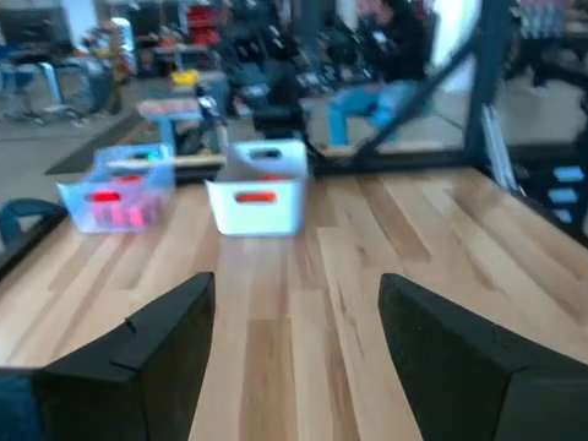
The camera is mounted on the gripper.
How far does the spot at pixel [237, 221] sit from the spot at pixel [59, 214] in centimetres? Answer in JSON. -> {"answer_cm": 30.5}
Compute the depth of the spot at pixel [59, 214] in camera coordinates. Use centimetres. Answer in JSON. -> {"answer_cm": 61.1}
How much depth separates the spot at pixel [561, 289] from the spot at pixel [208, 235] in centimetres? Answer in JSON. -> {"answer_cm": 13.9}
Which is the more distant of the spot at pixel [153, 34] and the spot at pixel [297, 386]? Answer in JSON. -> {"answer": "spot at pixel [153, 34]"}
Tell me how far into the scene the spot at pixel [461, 229] sits, measured from the camera. Use centimetres. Answer in JSON. -> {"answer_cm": 55.1}
